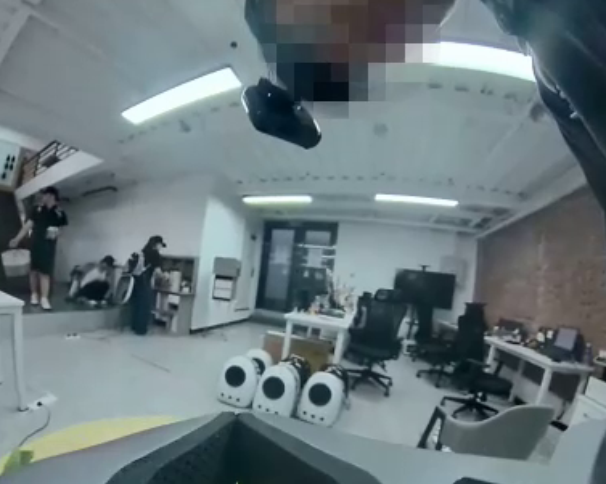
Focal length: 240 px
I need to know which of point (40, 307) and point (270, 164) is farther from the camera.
Point (270, 164).
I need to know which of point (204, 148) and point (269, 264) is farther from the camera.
Point (269, 264).
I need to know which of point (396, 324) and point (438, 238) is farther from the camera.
Point (438, 238).
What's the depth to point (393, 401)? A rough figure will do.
Approx. 7 ft.
